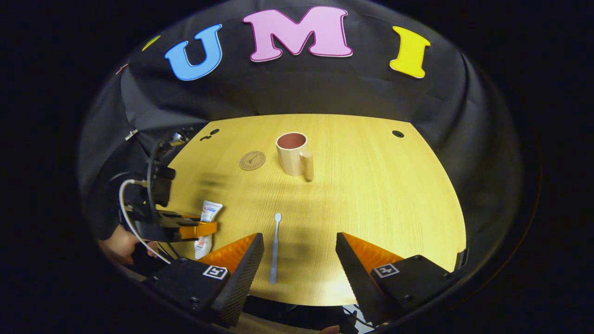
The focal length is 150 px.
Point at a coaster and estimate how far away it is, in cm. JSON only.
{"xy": [252, 160], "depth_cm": 46.0}
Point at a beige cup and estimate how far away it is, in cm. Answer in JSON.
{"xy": [291, 142], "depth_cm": 39.0}
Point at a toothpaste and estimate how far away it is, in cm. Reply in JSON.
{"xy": [211, 208], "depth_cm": 29.7}
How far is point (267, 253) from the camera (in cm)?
25.3
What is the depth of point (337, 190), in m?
0.35
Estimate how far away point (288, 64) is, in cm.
40.9
